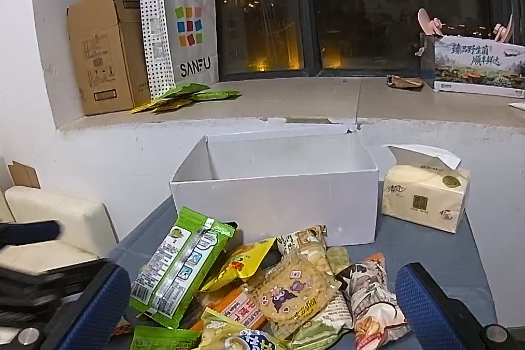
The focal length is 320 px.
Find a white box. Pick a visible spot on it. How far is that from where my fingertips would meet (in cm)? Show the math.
Where the fingertips would meet: pixel (262, 263), depth: about 12.9 cm
White box: pixel (270, 182), depth: about 41.0 cm
Ahead = object depth - fingertip depth = 41.0 - 12.9 = 28.1 cm
Right of the fingertips: about 1.2 cm
Down from the fingertips: about -2.7 cm
Distance = sqrt(ahead^2 + right^2 + down^2) = sqrt(28.1^2 + 1.2^2 + (-2.7)^2) = 28.3 cm
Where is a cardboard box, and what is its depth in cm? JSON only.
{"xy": [103, 23], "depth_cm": 80.8}
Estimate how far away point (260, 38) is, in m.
1.13
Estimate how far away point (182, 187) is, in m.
0.42
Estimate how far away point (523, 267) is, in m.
0.57
